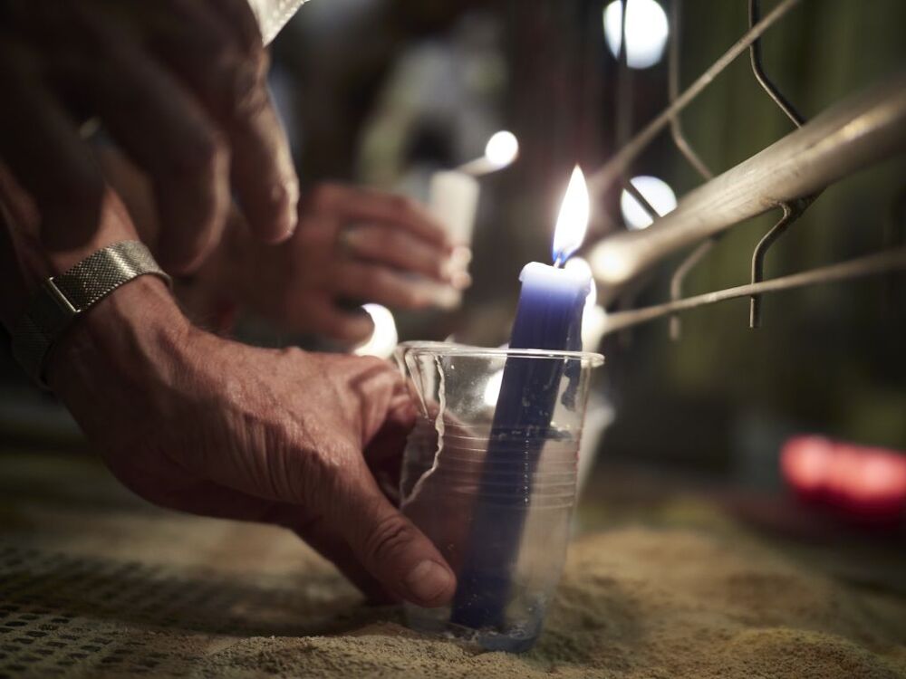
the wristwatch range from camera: 39.6 centimeters
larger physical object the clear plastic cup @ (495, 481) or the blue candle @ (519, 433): the blue candle
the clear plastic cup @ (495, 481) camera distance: 36.7 centimeters
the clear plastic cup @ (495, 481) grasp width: 5.6 centimeters
